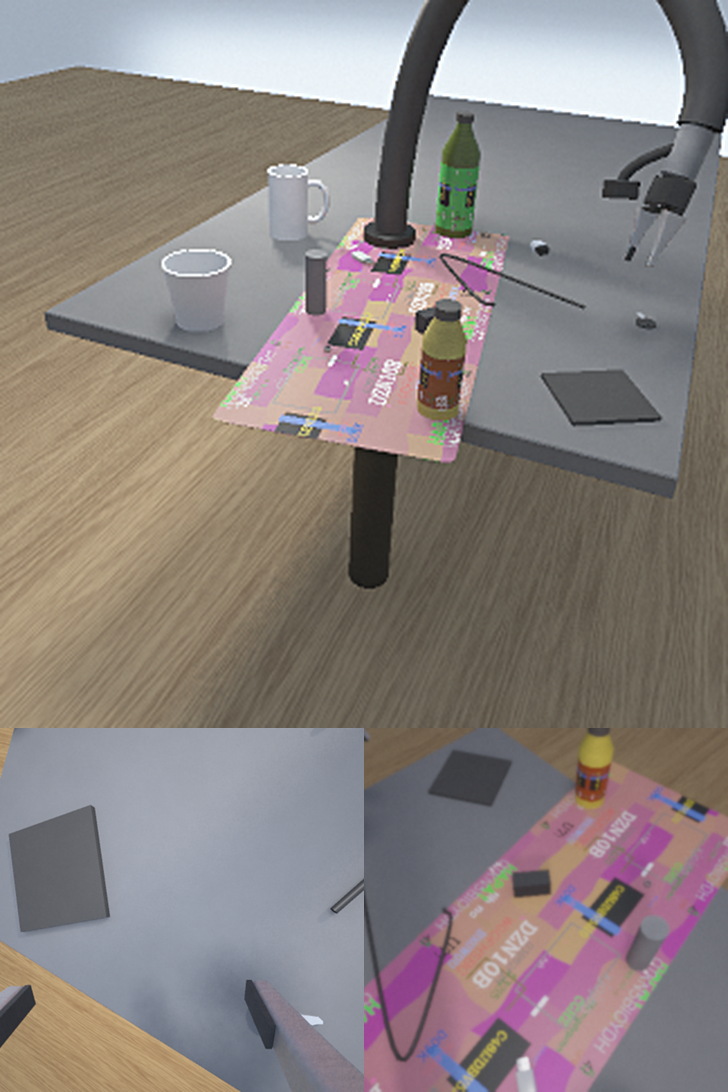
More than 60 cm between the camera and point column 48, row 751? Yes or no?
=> No
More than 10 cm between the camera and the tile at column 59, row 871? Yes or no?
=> Yes
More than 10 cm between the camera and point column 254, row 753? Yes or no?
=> Yes
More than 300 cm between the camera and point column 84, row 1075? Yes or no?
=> No
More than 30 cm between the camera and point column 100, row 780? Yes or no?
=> No
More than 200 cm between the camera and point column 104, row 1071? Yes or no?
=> No
